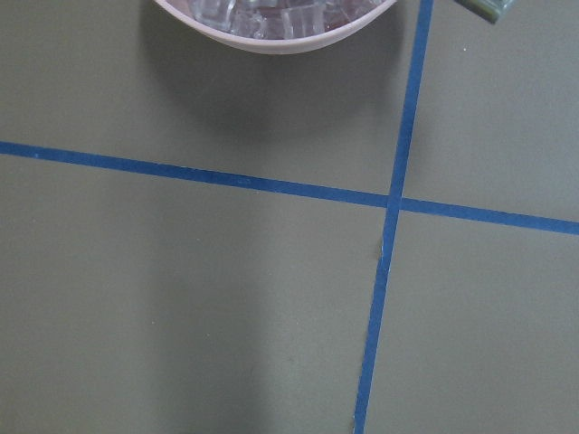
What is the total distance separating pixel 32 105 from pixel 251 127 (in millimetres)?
176

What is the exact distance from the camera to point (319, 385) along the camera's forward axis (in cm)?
34.3

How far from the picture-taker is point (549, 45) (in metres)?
0.32

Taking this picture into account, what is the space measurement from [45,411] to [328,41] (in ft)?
1.20

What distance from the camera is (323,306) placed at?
338 millimetres

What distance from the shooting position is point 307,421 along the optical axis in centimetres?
34.5

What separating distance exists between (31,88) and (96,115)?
56 mm

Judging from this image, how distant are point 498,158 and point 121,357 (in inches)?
13.52

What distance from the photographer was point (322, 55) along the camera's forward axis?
325 mm

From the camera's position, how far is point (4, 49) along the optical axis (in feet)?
1.08

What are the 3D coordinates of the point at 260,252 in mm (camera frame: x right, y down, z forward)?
(-25, 30, 336)

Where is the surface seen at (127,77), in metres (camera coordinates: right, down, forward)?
(-0.129, -0.109, 0.329)

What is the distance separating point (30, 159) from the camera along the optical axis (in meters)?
0.34

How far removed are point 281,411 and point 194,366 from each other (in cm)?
8.1

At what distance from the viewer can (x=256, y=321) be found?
1.116ft

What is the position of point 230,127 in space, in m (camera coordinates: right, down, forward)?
(-0.048, -0.070, 0.330)

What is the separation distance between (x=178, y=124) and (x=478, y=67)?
0.24 meters

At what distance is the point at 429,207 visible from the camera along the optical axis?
332mm
